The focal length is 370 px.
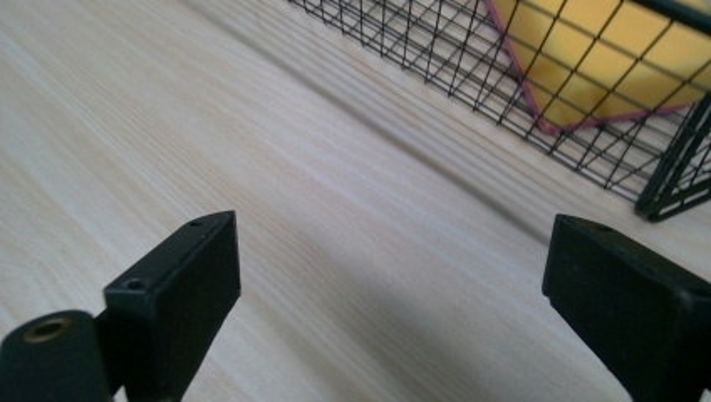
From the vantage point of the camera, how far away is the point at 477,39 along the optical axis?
0.186 m

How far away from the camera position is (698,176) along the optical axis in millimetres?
151

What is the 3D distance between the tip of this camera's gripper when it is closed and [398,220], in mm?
43

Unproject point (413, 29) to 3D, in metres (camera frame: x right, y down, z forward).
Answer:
(0.031, -0.090, 0.192)

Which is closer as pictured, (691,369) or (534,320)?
(691,369)

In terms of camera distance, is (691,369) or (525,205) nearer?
(691,369)

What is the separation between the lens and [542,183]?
6.20 inches

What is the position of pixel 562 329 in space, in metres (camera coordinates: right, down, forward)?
(0.078, 0.048, 0.136)

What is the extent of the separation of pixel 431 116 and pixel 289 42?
0.283 ft

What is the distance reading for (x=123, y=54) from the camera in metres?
0.196

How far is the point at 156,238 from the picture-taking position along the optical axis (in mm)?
156

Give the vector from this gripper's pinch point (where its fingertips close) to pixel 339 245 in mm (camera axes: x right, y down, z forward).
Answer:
(-15, 12, 39)

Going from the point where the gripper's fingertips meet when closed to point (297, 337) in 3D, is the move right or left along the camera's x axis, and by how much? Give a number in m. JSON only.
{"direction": "left", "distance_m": 0.031}

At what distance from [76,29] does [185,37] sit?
0.066 m

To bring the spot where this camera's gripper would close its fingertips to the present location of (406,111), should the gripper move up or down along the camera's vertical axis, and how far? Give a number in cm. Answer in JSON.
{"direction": "up", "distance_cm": 4.9}

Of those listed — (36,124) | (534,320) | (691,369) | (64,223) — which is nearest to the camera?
(691,369)

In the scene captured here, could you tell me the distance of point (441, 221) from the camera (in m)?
0.153

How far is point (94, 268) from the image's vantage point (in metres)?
0.153

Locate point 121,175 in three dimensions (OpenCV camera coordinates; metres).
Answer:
(-0.109, -0.012, 0.169)

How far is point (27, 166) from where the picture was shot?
173 millimetres

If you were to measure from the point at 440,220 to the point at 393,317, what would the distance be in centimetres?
4.4

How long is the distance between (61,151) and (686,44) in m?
0.305

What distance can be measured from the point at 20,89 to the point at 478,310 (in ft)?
0.820

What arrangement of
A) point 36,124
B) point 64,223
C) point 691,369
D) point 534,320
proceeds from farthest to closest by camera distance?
point 36,124, point 64,223, point 534,320, point 691,369

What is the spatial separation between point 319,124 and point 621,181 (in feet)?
0.446

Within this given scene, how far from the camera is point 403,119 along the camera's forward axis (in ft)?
0.565
